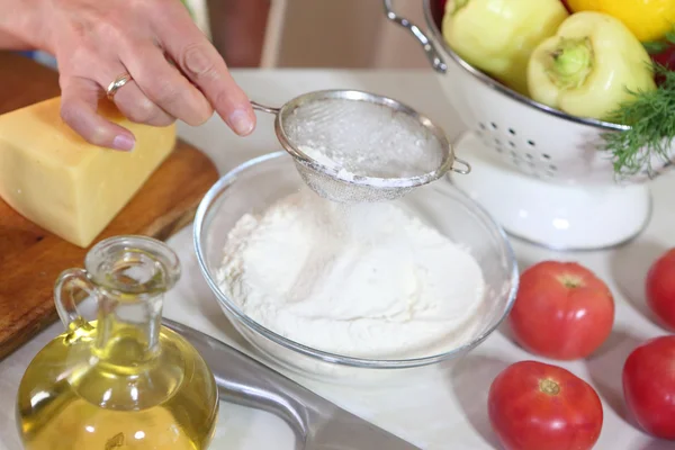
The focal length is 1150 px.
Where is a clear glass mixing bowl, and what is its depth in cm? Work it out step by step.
Location: (421, 201)
Endpoints: (196, 242), (515, 287)
Size in the image = sqrt((515 - 196)**2 + (287 - 242)**2) = 322 px
Real size ~ 21.8 cm
Distance from the camera = focal length * real size / size in the image = 1150 * 21.8 / 322 = 77.9 cm
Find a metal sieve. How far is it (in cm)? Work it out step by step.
Location: (361, 144)
Endpoints: (253, 106), (469, 169)
Size in the image = sqrt((469 - 253)**2 + (169 - 106)**2) = 225 px
Real size ~ 15.0 cm
Distance from the camera = focal length * real size / size in the image = 1150 * 15.0 / 225 = 76.7 cm
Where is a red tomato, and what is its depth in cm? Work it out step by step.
Location: (561, 311)
Endpoints: (514, 304), (613, 318)
Size in the image = sqrt((613 - 514)**2 + (318 - 304)**2) = 100 px
Real size ~ 6.3 cm
Distance from the camera = focal length * real size / size in the image = 1150 * 6.3 / 100 = 72.5 cm
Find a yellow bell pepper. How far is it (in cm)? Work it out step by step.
Location: (590, 66)
Endpoints: (528, 78), (648, 56)
Size in the image = sqrt((648 - 528)**2 + (78 - 56)**2) = 122 px
Real size ~ 7.7 cm
Distance from the camera = focal length * real size / size in the image = 1150 * 7.7 / 122 = 72.6 cm
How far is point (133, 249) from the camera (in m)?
0.57
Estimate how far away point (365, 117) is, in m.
0.78
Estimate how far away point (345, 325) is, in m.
0.69
